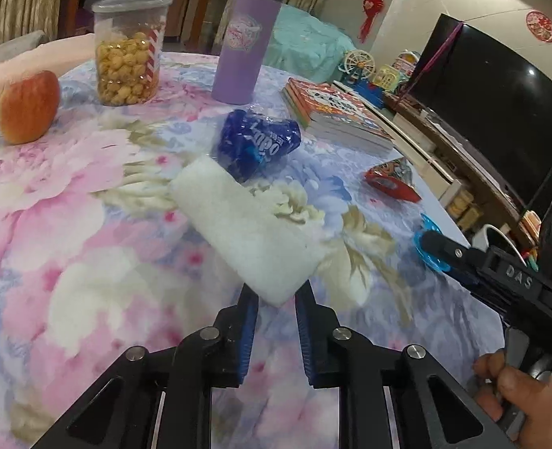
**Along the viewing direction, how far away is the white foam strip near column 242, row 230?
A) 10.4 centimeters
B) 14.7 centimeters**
A)

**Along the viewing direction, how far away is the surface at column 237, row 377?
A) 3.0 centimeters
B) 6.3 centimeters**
B)

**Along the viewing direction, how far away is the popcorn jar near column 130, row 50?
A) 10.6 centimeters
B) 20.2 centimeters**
B)

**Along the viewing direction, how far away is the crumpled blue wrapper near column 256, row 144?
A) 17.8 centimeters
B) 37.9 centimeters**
A)

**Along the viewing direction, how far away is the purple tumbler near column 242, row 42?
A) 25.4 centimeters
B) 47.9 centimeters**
A)

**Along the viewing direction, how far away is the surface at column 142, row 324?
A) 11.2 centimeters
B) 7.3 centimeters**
A)

